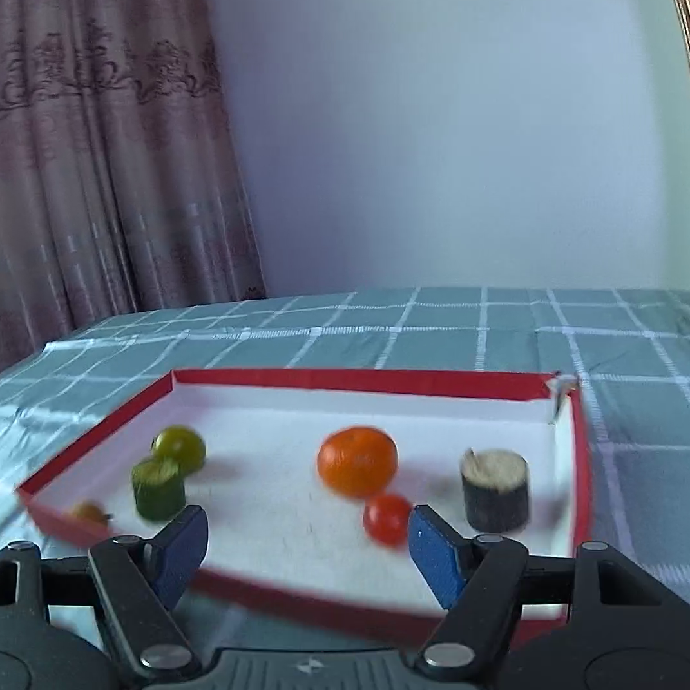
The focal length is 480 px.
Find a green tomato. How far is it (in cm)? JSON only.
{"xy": [176, 442], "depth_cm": 30.8}
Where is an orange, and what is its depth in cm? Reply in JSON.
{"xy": [354, 457], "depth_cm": 26.2}
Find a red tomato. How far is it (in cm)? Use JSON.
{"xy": [386, 512], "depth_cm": 22.8}
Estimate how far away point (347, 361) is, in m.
0.46
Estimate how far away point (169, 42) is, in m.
1.04
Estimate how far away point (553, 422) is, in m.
0.29
